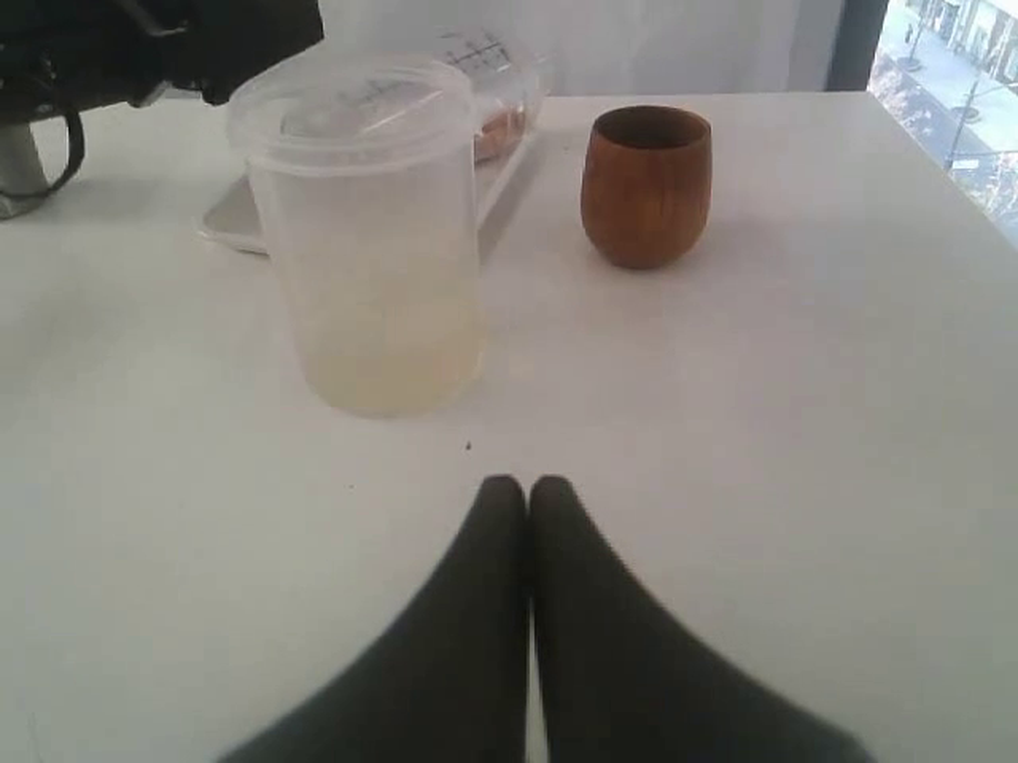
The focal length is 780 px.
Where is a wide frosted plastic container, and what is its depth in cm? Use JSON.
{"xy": [358, 147], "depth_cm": 27.9}
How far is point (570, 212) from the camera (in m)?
0.536
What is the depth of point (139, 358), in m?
0.415
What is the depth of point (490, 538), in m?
0.094
